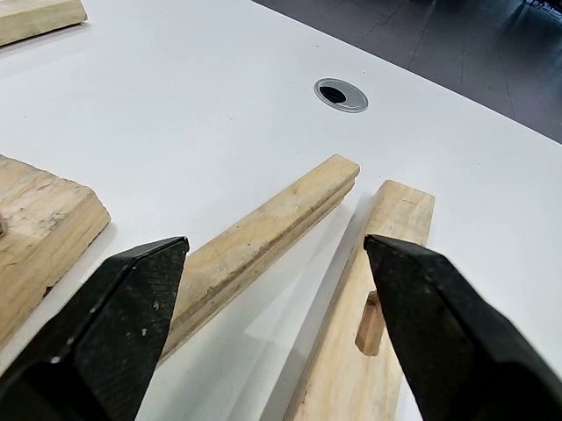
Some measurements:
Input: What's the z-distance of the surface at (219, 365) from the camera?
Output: The surface at (219, 365) sits about 12 cm away.
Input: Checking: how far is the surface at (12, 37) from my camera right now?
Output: 20 cm.
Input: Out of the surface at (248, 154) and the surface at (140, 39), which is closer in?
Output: Going with the surface at (248, 154).
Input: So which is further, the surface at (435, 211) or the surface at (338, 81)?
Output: the surface at (338, 81)
